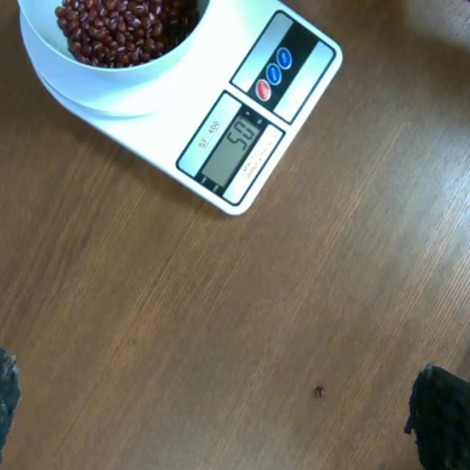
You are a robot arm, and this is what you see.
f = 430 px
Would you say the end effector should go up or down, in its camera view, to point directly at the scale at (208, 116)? up
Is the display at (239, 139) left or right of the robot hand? right
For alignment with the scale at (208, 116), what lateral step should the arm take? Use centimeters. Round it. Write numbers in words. one centimetre left
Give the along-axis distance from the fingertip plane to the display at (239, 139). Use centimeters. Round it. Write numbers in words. twenty-four centimetres
